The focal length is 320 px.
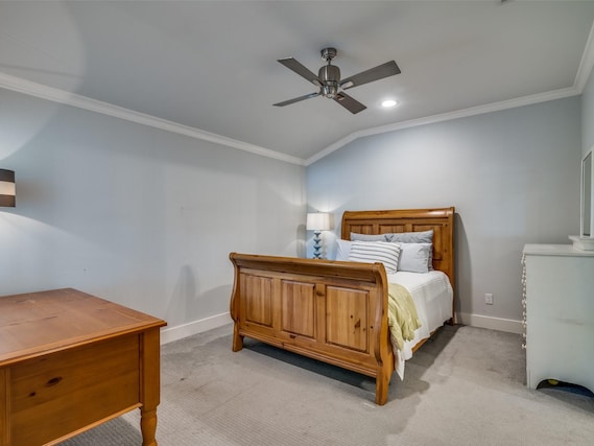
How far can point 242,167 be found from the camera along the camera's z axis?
4.24 metres

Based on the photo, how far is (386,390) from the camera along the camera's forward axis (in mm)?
2176

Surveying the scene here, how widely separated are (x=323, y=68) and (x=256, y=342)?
2.71m

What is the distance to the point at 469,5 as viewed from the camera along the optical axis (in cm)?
211

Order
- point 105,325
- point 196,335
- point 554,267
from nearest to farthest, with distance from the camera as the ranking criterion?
point 105,325, point 554,267, point 196,335

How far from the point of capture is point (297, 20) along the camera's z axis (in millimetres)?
2221

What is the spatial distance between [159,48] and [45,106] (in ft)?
3.60

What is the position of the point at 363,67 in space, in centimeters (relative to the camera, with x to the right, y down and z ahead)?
(59, -138, 280)

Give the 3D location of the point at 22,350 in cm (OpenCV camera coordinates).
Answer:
(-106, 49, 124)

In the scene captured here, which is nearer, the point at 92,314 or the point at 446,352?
the point at 92,314

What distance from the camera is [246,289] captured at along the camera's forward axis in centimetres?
311

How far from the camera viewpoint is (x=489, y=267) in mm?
3671

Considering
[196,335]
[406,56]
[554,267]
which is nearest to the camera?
[554,267]

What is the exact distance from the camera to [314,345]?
257cm

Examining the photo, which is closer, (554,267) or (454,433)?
(454,433)

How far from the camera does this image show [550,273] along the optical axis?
2291mm

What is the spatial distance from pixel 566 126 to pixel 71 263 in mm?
4949

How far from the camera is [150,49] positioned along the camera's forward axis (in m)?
2.41

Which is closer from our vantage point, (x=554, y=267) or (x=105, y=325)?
(x=105, y=325)

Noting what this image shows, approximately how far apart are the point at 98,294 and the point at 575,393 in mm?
3909

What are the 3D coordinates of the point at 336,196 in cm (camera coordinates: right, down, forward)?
(62, -41, 491)

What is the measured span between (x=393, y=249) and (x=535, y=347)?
1.58 m

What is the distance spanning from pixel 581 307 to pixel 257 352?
8.62ft
